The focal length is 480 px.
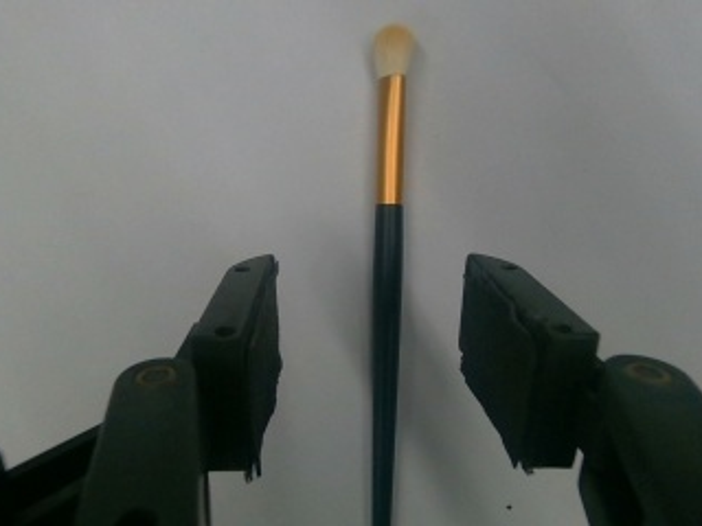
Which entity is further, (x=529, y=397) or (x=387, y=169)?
(x=387, y=169)

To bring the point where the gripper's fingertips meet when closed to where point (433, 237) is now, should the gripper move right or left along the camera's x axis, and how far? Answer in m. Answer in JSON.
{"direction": "right", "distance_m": 0.020}

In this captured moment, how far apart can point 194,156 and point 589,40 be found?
0.12 meters

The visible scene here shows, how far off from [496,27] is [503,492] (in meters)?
0.14

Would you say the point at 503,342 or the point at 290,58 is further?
the point at 290,58

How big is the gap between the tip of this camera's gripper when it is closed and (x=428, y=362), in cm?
4.2

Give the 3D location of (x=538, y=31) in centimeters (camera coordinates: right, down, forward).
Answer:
(5.2, -6.5, 13.5)

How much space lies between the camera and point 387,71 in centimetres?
13.0

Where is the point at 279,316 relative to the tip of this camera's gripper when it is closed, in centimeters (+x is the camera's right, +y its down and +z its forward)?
(-2.5, 1.0, 3.0)

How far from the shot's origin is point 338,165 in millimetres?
139

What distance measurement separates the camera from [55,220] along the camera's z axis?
0.14 m

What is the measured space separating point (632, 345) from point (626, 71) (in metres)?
0.08

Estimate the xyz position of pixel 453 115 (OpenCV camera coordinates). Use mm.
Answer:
(29, -42, 137)

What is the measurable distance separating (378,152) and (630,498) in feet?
0.33

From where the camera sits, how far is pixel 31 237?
0.14 metres

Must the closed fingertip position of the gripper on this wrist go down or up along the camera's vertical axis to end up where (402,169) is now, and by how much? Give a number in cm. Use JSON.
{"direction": "up", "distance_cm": 3.2}

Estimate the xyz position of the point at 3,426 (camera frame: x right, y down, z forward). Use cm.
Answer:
(-11.1, 5.2, 14.6)

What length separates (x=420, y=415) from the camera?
0.470ft

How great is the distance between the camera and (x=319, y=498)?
0.15 metres

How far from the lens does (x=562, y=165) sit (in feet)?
0.45

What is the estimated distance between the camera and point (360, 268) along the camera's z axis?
141 mm

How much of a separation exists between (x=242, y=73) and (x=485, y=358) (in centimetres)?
10.5

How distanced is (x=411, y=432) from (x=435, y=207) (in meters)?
0.07

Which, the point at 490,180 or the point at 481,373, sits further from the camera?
the point at 490,180

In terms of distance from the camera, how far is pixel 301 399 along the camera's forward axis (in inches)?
5.68
